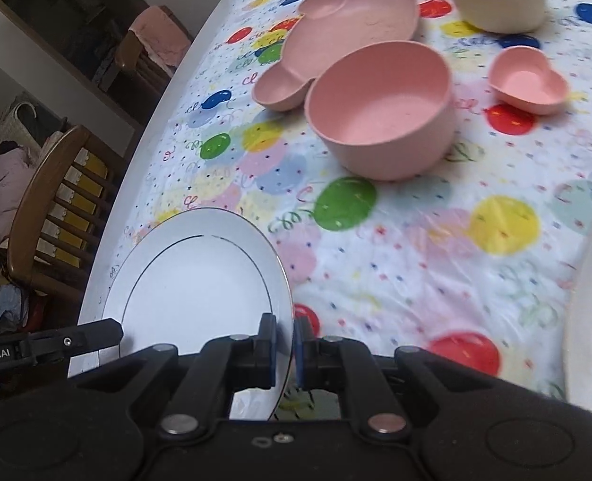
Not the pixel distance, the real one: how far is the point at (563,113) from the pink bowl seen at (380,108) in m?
I'd say 0.158 meters.

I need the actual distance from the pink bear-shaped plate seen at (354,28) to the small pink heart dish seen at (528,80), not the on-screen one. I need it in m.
It comes to 0.223 meters.

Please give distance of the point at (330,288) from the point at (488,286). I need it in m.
I get 0.104 meters.

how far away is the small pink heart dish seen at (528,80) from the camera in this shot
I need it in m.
Approximately 0.224 meters.

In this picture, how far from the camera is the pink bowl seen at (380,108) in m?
0.277 meters or so.

